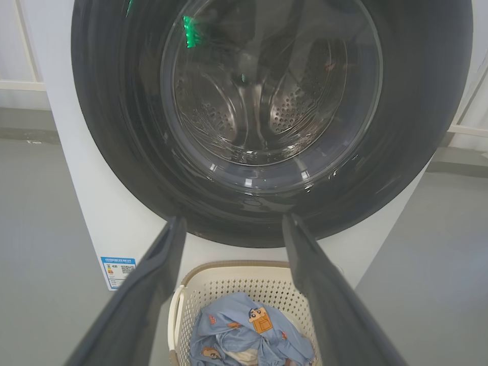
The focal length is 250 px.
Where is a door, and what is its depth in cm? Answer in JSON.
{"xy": [404, 126], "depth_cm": 33.1}
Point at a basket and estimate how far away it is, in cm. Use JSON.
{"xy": [231, 266], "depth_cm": 49.4}
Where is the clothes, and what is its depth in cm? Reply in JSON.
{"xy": [246, 336], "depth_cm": 43.1}
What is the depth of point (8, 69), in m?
0.900
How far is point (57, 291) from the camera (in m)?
0.532
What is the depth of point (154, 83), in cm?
32.1
